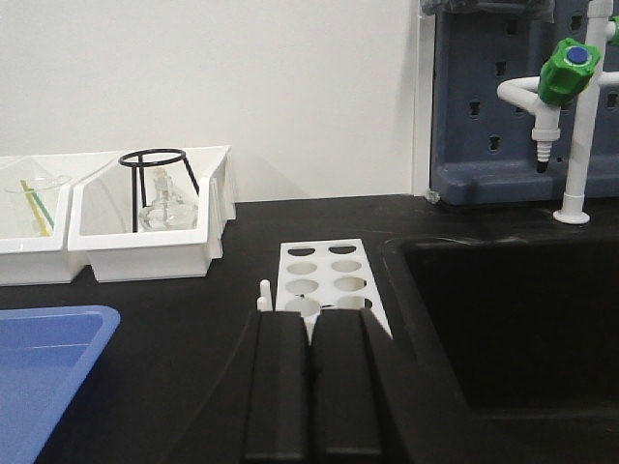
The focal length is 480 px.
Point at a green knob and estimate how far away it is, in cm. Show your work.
Position in the image: (568, 72)
Edge pixels: (548, 61), (587, 85)
Apparent size = √((587 − 548)² + (85 − 61)²) = 46 px
Actual size ≈ 3.8 cm
Depth = focal length × actual size / apparent size = 480 × 3.8 / 46 = 39.7 cm
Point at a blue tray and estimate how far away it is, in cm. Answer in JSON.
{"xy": [50, 345], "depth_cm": 44.6}
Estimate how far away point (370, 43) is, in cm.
73.4
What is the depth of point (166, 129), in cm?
78.3
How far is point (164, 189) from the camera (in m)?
0.63
